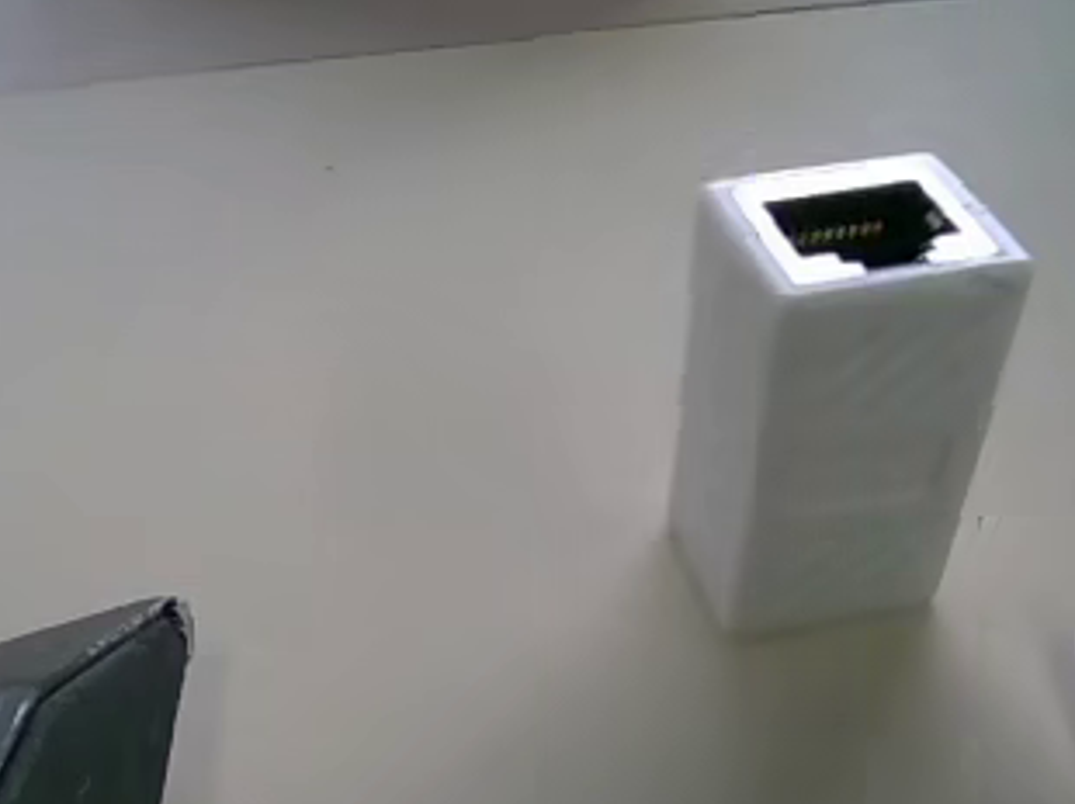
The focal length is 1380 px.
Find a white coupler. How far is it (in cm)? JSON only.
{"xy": [854, 386], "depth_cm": 10.2}
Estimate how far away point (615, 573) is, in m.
0.127
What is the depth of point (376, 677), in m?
0.118
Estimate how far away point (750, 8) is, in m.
0.205
